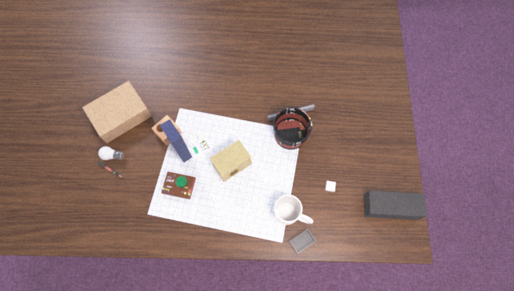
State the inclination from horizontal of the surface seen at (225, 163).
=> Around 0°.
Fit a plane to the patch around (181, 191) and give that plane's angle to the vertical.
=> Around 90°.
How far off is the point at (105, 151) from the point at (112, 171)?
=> Around 6 cm.
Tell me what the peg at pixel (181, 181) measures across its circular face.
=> Around 3 cm.
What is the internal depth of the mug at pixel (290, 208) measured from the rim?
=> Around 9 cm.
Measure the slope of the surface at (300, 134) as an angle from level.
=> Around 0°.
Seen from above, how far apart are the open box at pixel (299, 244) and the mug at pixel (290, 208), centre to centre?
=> Around 9 cm.
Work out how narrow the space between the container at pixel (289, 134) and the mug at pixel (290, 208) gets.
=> Around 16 cm.
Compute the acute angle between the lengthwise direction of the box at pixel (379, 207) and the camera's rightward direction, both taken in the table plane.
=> Around 3°.
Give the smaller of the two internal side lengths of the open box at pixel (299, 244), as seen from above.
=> Around 4 cm.
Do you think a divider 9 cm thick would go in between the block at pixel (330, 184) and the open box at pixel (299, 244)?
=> Yes.
